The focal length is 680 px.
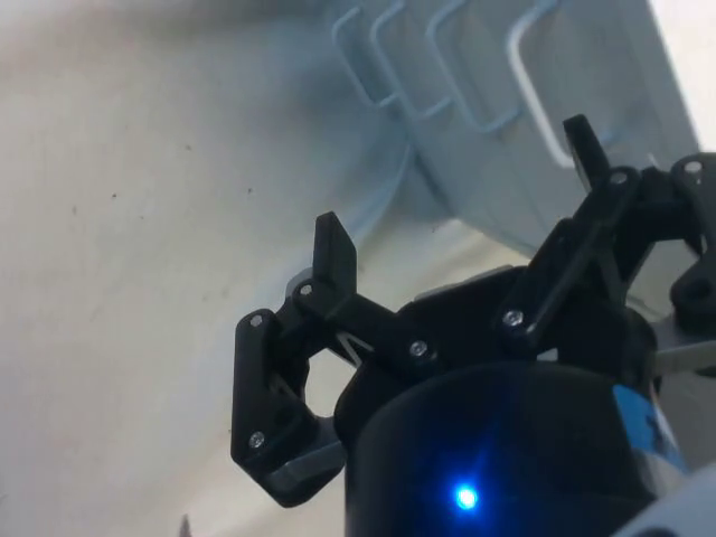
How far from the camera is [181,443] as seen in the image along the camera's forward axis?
1.944ft

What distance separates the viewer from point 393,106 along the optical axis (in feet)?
1.804

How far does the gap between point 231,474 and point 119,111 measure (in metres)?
0.328

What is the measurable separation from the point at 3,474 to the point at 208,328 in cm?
19.6

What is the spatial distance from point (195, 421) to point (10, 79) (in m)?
0.302

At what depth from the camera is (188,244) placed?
0.539 meters

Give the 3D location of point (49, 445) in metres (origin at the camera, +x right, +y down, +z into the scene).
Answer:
(-0.250, 0.133, 0.552)

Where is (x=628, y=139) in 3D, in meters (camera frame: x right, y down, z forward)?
(0.109, -0.057, 0.278)

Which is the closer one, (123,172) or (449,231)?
(123,172)

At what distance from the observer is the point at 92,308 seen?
53.0 cm

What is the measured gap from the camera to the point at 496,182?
0.459 metres

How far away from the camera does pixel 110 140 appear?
1.624 feet

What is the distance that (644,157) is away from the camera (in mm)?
276

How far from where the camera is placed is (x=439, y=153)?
526mm

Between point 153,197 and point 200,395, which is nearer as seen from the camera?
point 153,197

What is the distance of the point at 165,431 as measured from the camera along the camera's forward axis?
58.3cm

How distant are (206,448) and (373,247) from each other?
0.754 ft

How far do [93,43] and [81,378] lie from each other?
25.5 cm

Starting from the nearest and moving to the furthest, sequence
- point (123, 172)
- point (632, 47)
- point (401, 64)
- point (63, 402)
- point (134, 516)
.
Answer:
point (632, 47) < point (401, 64) < point (123, 172) < point (63, 402) < point (134, 516)

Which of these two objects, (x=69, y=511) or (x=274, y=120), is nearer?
(x=274, y=120)

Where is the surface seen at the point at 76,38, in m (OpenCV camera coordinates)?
(-0.193, -0.165, 0.467)

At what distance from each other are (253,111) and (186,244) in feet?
0.383

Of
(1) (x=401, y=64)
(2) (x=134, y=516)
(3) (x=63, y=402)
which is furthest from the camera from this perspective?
(2) (x=134, y=516)
